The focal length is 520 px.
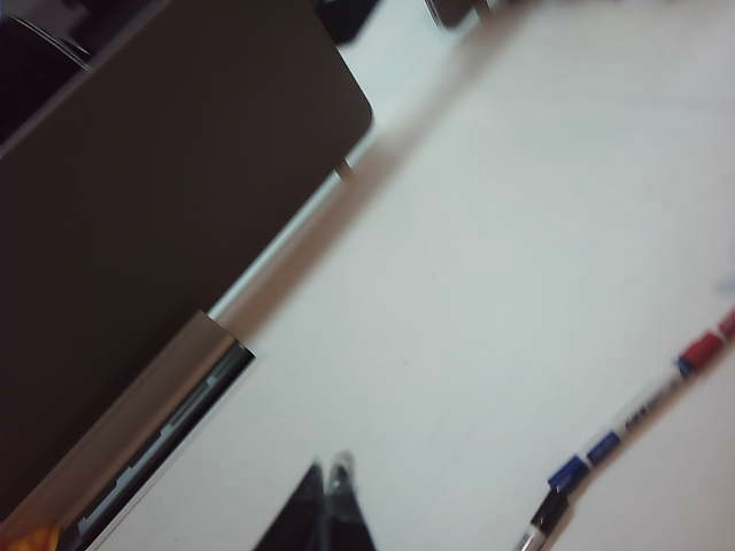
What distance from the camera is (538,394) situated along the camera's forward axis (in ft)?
1.541

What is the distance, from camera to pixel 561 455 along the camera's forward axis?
428 millimetres

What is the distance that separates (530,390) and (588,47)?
52.2 cm

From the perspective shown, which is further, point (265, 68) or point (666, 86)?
point (265, 68)

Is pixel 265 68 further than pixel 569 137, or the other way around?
pixel 265 68

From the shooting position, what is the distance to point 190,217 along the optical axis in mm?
708

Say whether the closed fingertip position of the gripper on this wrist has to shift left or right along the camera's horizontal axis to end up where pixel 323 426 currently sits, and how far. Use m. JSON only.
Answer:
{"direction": "left", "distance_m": 0.050}

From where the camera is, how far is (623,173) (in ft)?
1.870

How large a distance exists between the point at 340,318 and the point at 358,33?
0.814 meters

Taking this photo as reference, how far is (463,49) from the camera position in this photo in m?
0.912

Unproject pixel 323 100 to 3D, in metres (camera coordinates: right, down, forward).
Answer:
(-0.081, -0.266, 0.786)

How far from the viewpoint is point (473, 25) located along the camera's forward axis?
0.944 meters

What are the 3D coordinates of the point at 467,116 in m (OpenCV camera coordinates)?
(0.137, -0.242, 0.787)

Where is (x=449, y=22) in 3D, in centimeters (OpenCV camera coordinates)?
(12.5, -44.1, 90.7)

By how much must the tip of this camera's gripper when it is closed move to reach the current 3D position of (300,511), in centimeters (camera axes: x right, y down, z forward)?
(-0.3, 0.1, -0.8)

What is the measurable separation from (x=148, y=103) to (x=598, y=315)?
1.825ft

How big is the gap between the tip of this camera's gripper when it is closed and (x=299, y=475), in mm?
491

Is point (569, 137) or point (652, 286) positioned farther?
point (569, 137)

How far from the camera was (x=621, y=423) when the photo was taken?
0.405 meters

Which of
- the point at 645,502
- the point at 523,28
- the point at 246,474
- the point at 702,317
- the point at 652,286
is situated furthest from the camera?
the point at 523,28

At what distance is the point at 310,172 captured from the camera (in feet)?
2.671

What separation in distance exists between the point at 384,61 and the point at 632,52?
0.507 m

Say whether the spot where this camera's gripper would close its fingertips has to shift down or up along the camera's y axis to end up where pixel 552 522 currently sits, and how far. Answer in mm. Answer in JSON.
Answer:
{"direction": "down", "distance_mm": 147}

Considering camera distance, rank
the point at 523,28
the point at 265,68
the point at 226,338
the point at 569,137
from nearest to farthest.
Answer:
the point at 569,137 < the point at 265,68 < the point at 226,338 < the point at 523,28

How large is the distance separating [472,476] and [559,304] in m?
0.186

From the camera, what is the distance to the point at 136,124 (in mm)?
627

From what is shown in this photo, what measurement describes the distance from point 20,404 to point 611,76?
2.783 ft
